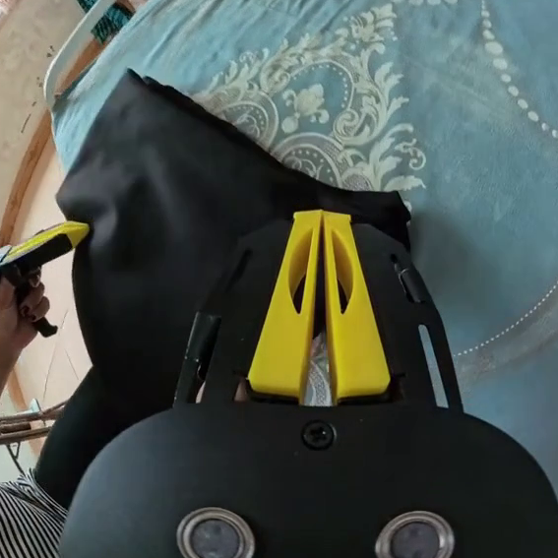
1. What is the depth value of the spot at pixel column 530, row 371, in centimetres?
13.8 cm
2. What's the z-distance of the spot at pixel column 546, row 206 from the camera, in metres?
0.130 m
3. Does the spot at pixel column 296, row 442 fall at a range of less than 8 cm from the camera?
yes
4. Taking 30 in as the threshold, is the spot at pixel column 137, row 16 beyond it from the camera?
no
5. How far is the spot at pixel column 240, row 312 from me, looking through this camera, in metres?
0.080 m
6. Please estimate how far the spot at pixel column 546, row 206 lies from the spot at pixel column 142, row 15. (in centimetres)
72.0 cm
